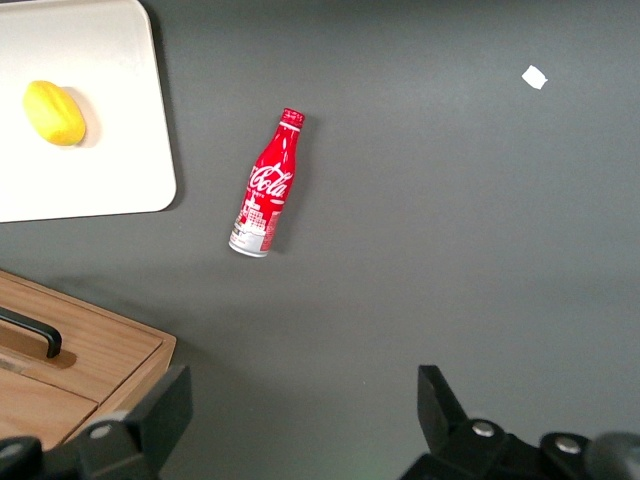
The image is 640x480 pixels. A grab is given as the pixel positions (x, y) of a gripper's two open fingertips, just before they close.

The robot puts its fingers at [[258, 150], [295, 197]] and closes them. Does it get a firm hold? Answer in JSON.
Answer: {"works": true}

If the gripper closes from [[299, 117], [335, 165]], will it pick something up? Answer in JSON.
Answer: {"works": false, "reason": "finger_hits_object"}

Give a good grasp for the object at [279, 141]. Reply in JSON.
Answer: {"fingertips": [[245, 173], [298, 192]]}

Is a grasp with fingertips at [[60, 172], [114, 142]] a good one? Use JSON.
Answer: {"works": false, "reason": "misses"}

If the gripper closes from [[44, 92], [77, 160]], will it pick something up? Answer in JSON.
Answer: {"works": false, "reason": "finger_hits_object"}

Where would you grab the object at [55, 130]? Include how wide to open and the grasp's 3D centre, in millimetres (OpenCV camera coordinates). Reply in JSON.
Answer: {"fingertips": [[41, 78], [78, 145]], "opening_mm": 90, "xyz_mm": [-335, -162, 484]}

